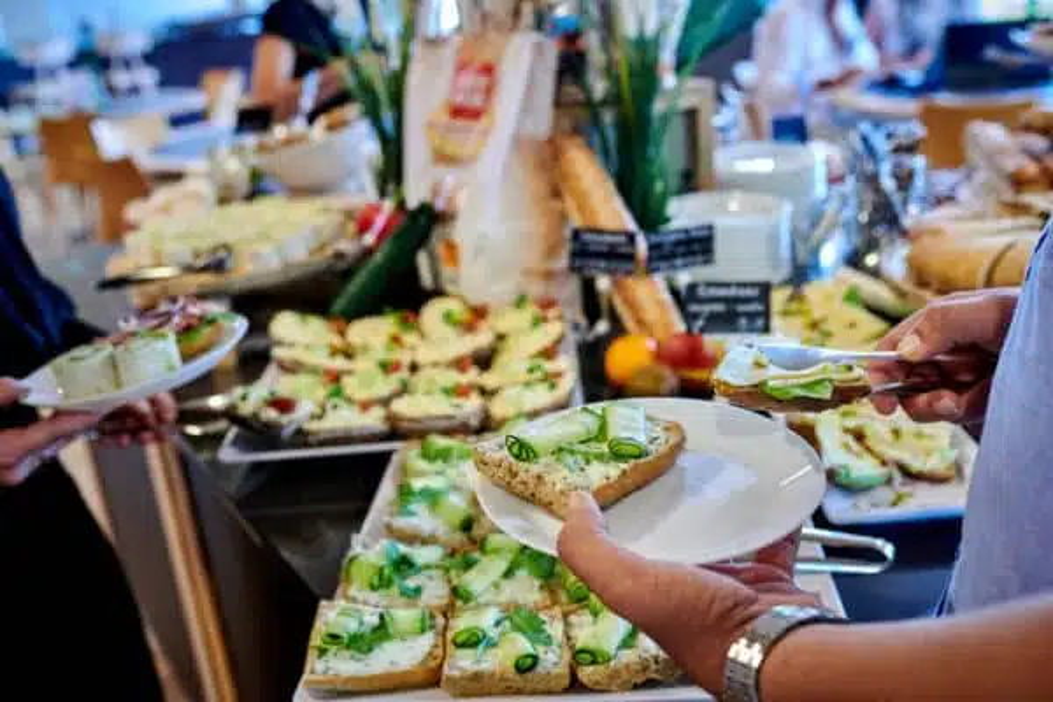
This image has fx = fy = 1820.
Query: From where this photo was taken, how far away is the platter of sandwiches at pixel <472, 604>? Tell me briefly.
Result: Approximately 1.18 metres.
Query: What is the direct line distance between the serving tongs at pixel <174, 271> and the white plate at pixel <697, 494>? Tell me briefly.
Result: Somewhere around 0.94 metres.
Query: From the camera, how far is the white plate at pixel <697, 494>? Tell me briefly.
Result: 1.10 metres or so.
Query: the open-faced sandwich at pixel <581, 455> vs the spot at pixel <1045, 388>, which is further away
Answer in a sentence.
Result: The open-faced sandwich at pixel <581, 455> is deeper.
